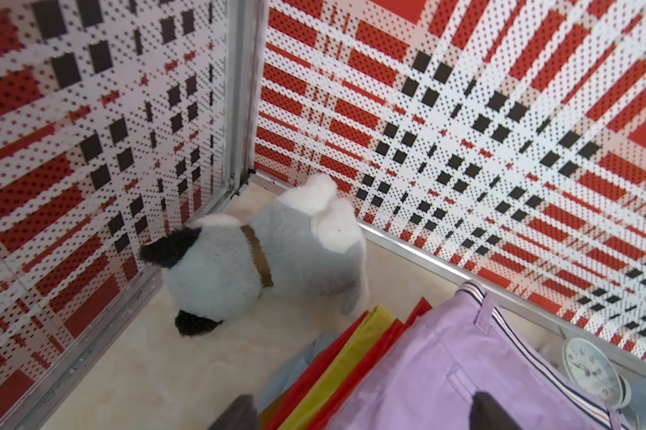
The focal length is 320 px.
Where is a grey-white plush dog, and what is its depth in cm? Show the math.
Position in the image: (257, 255)
Edge pixels: (175, 303), (362, 233)
Span in the image = √((362 − 175)² + (303 − 233)²) = 200 px
True span ≈ 22.5 cm
Depth = focal length × true span / span in the image = 320 × 22.5 / 200 = 36.0 cm
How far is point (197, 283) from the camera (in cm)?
34.0
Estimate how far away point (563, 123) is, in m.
0.411
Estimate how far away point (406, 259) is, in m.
0.604
